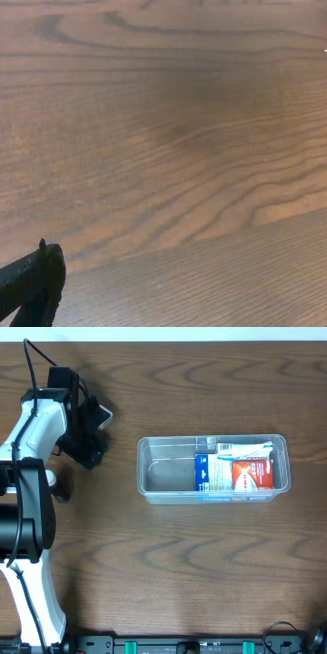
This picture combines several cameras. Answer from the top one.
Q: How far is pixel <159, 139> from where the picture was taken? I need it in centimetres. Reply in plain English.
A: Somewhere near 33.3 cm.
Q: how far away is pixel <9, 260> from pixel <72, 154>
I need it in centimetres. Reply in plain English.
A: Just about 11.3 cm.
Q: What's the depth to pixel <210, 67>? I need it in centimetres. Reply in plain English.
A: Approximately 35.9 cm.
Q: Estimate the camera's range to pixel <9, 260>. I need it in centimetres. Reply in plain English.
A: I'd say 29.8 cm.
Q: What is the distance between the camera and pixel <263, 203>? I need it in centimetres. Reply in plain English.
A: Approximately 32.1 cm.
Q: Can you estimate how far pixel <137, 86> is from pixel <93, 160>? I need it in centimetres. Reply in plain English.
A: Close to 9.8 cm.
